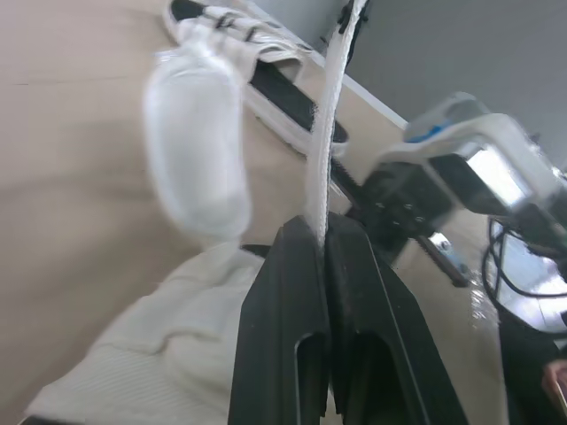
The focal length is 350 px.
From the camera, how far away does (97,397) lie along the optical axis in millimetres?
96

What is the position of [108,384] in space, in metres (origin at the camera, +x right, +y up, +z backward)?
(-0.050, -0.049, -0.098)

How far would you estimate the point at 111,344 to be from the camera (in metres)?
0.110

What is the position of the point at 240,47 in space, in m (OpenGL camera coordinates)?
(-0.046, 0.167, -0.355)

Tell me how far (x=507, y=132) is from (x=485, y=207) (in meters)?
0.038

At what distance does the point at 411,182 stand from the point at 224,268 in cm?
11.8

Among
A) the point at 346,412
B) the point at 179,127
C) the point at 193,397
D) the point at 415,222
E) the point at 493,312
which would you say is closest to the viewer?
the point at 346,412

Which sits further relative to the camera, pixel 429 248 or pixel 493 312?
pixel 493 312

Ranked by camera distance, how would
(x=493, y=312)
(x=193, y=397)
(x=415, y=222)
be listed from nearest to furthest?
(x=193, y=397) < (x=415, y=222) < (x=493, y=312)

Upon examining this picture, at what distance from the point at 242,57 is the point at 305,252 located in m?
0.334

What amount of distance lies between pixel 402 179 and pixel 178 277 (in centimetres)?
13.6

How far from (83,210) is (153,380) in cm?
12.6

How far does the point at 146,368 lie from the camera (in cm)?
10.2

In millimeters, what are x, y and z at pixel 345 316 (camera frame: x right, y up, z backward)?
(10, -18, -60)

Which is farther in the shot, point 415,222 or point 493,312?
point 493,312

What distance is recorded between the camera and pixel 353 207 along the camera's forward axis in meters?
0.234

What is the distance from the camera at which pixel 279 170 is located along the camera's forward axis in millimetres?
329

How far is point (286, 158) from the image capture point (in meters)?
0.350

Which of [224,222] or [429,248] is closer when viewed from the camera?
[224,222]

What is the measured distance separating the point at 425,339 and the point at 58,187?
0.204 metres

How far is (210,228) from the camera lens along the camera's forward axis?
0.157m

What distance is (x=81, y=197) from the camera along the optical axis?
195 millimetres

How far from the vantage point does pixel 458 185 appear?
0.599ft
